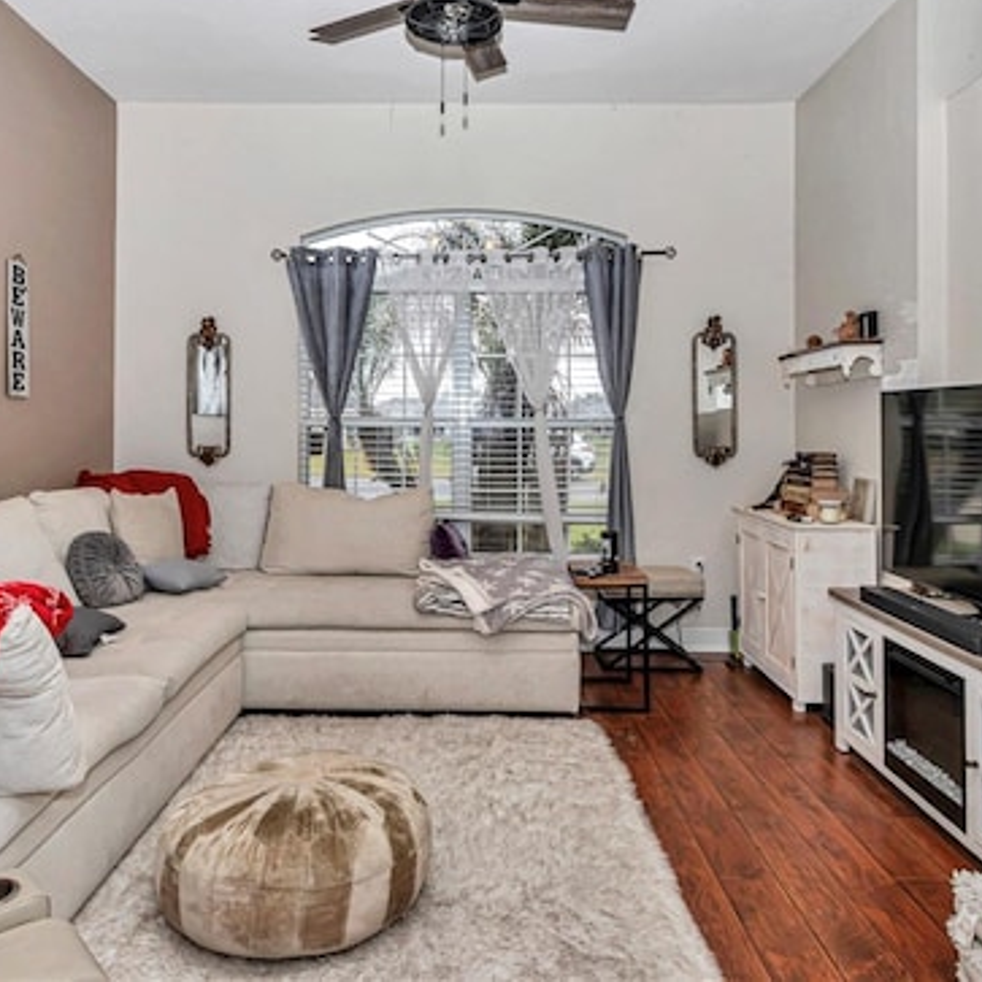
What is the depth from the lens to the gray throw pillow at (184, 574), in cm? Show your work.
Edge pixels: (143, 578), (226, 574)
True span across the view ≈ 36.7 cm
Span in the image = √((226 - 143)² + (578 - 574)²) = 83 px
Focal length ≈ 870 px
Distance = focal length · true span / span in the image = 870 · 36.7 / 83 = 384.7 cm
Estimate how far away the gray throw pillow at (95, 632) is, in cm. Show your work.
Edge pixels: (64, 628), (125, 628)
True span across the view ≈ 20.6 cm
Span in the image = 125 - 64 = 61 px
Distance = focal length · true span / span in the image = 870 · 20.6 / 61 = 293.8 cm
